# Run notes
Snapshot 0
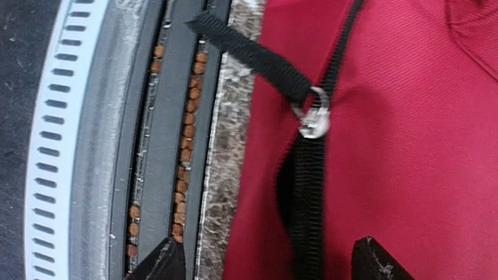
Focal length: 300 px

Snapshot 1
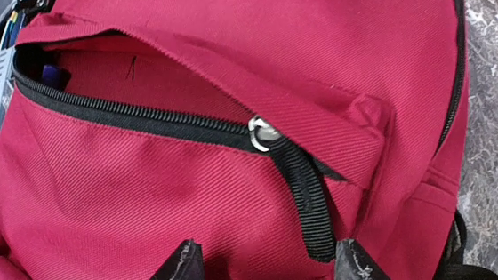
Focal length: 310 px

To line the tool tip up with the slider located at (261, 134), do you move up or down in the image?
up
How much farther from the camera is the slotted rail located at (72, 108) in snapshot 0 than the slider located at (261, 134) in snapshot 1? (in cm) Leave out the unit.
7.4
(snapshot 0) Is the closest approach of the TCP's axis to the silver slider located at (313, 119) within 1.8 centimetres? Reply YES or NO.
NO.
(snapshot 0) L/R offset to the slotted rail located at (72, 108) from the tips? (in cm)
left 13.0
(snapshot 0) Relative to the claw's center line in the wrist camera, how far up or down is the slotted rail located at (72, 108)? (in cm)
up 0.7
